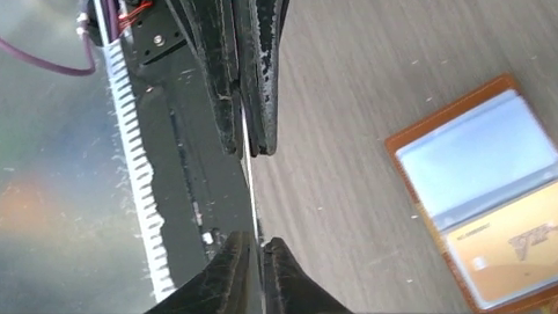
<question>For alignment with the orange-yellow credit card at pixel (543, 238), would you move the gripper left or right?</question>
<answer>right</answer>
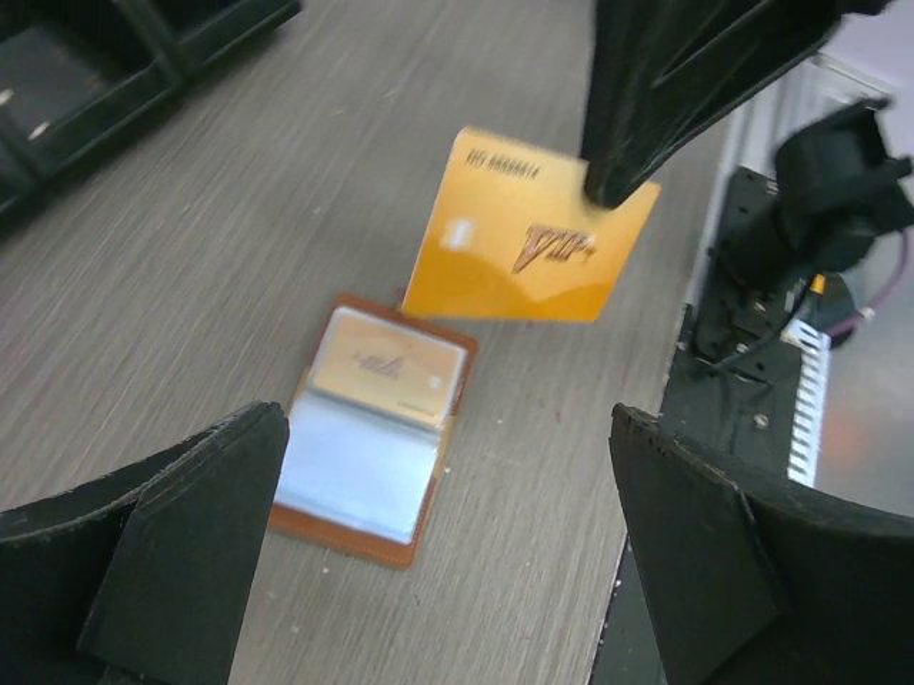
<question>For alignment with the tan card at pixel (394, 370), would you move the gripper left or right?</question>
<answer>left</answer>
